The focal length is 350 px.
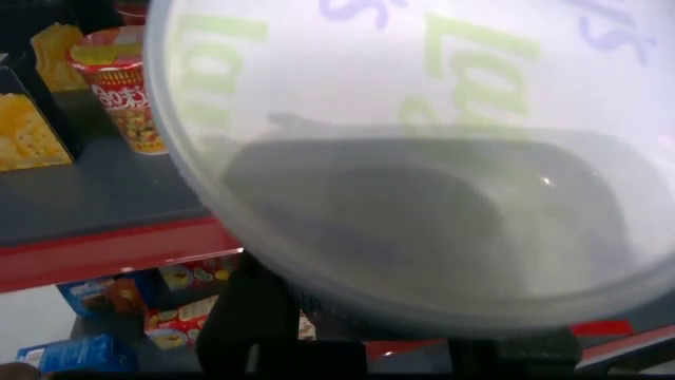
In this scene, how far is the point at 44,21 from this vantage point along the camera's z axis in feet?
1.24

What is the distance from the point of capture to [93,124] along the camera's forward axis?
387mm

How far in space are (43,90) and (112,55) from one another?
7.6cm

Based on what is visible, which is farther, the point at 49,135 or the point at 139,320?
the point at 139,320

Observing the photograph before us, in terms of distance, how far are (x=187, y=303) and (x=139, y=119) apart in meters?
0.44

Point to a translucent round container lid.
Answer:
(422, 157)

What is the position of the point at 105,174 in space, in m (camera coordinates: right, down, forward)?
(-0.224, -0.021, 0.335)

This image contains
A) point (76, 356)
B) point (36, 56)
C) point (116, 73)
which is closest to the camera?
point (116, 73)

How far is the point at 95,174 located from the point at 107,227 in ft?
0.23

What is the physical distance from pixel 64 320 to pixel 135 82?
565mm

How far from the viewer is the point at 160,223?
0.31 metres

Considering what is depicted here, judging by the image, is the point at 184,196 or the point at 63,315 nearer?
the point at 184,196

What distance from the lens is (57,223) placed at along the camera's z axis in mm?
295

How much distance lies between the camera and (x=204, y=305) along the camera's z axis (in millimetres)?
578

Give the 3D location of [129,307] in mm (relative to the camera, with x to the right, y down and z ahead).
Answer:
(-377, 202, 626)

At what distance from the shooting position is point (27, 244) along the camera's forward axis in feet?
0.93

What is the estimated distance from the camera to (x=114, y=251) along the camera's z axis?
0.30m

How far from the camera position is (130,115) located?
314 millimetres
